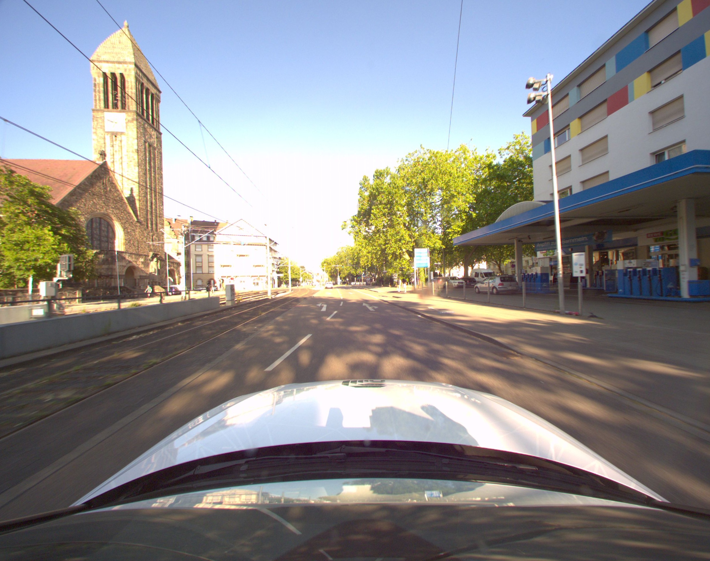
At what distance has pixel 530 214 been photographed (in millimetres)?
14700

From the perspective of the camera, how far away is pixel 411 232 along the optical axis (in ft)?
148

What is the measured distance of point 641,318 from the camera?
7.48m

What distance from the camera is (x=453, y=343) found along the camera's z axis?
245 inches

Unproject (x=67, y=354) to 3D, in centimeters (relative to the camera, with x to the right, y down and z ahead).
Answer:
(-634, 162, 575)

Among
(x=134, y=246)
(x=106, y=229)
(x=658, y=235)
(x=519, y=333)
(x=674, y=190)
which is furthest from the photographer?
(x=134, y=246)

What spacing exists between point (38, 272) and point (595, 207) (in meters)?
39.6

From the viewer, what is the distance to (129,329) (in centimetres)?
788

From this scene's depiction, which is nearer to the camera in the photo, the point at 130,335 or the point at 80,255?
the point at 130,335

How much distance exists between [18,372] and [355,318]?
26.5ft

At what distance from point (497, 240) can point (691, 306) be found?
45.6 ft

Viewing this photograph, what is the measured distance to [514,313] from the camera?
956 cm

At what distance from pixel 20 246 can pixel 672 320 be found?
1482 inches

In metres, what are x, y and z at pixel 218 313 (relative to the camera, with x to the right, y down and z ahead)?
(-6.87, 1.64, 12.89)

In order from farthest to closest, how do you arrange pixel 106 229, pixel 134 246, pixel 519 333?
1. pixel 134 246
2. pixel 106 229
3. pixel 519 333

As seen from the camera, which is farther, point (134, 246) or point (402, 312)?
point (134, 246)

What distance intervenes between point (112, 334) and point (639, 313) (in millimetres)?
15500

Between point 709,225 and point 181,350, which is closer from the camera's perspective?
point 181,350

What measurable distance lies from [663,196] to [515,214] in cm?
584

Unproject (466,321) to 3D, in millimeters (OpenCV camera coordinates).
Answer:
(3409, 1367, 8530)

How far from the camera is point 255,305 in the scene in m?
16.5

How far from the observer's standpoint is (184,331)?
8.02 m

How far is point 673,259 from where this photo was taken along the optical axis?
1185 centimetres
